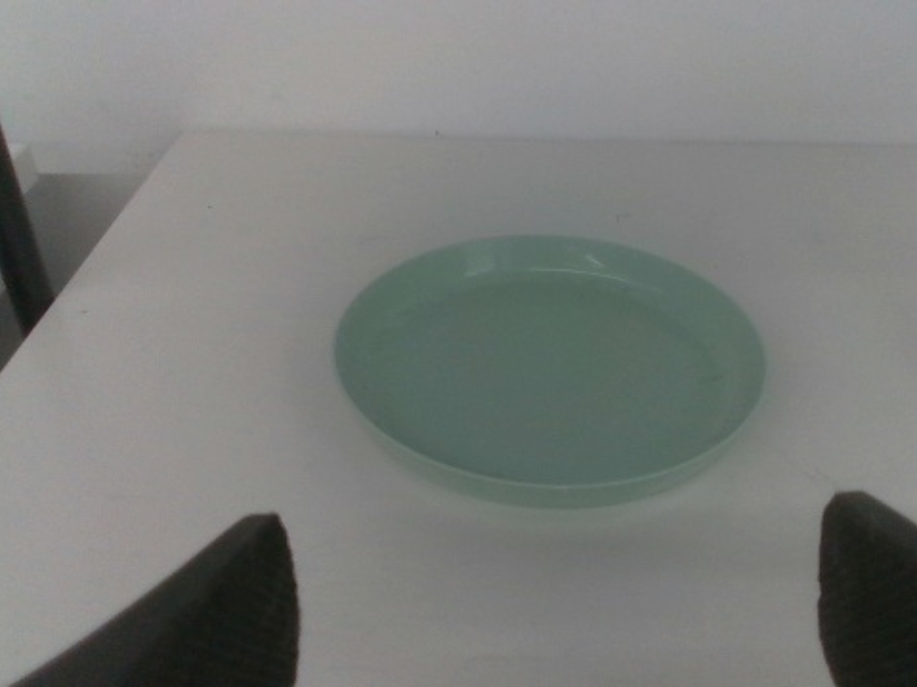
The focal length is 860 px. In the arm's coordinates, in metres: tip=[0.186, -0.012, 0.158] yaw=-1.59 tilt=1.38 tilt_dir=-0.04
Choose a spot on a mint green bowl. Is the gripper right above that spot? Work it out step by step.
Mint green bowl: pixel (551, 367)
Where the gripper would land: below the image
Error right in the image ≈ 0.012 m
Error up in the image ≈ 0.230 m
Image right, in the arm's axes = (cos(yaw), sin(yaw)) = (cos(-1.59), sin(-1.59)) = (-0.019, -1.000)
Image up, in the arm's axes = (-sin(yaw), cos(yaw)) = (1.000, -0.019)
Move = error right × image right + error up × image up = 0.012 × (-0.019, -1.000) + 0.230 × (1.000, -0.019) = (0.230, -0.016) m
Goal = tip + move = (0.186, -0.012) + (0.230, -0.016) = (0.416, -0.028) m
Length of the move = √(0.230² + (-0.016)²) = 0.231 m
Lined up (within 0.02 m)? 0.231 ≥ 0.02, so no
